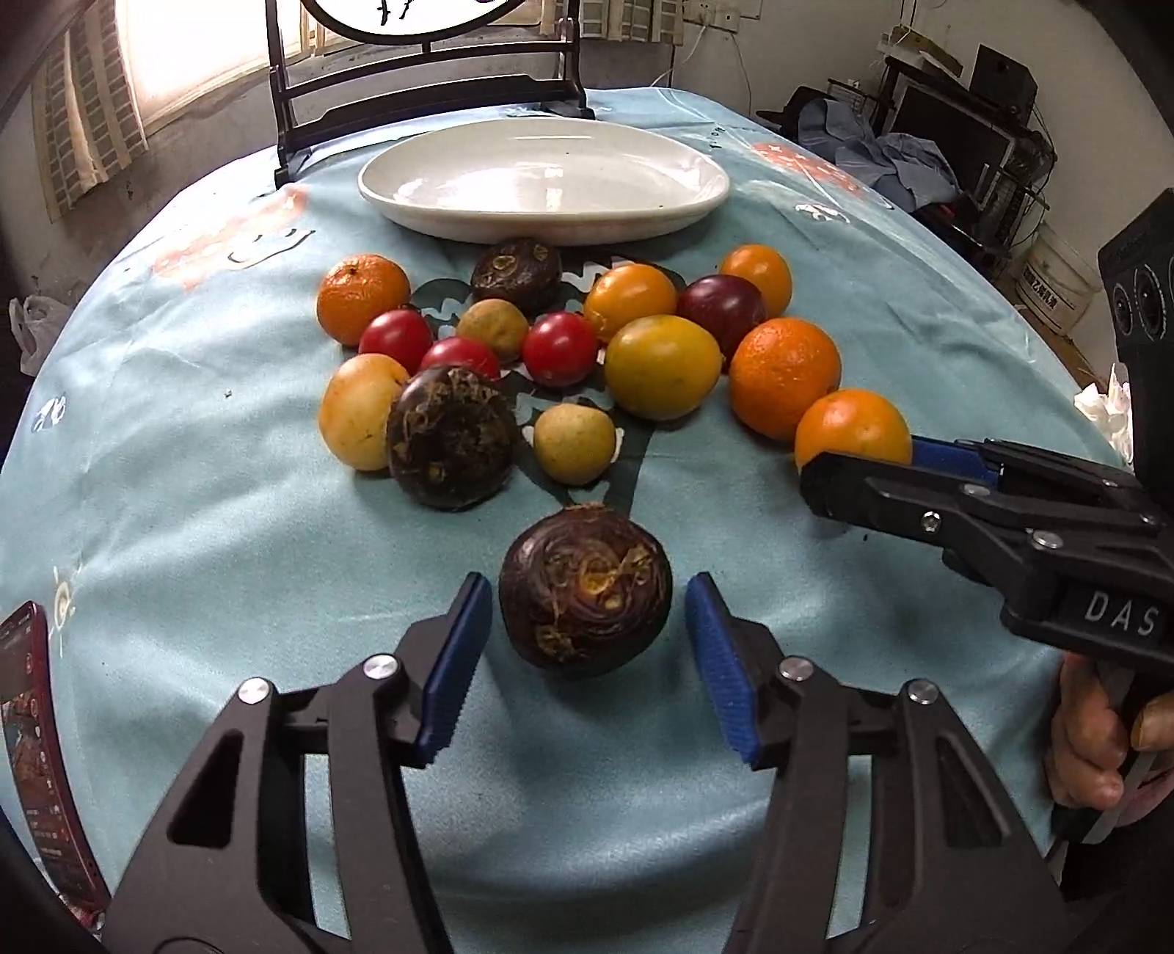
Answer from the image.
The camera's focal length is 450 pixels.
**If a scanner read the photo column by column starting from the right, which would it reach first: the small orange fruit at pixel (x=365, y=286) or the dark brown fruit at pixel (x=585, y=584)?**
The dark brown fruit.

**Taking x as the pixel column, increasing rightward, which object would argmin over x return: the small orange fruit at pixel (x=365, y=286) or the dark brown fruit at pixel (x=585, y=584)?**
The small orange fruit.

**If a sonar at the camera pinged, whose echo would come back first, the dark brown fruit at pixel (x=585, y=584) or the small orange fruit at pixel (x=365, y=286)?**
The dark brown fruit.

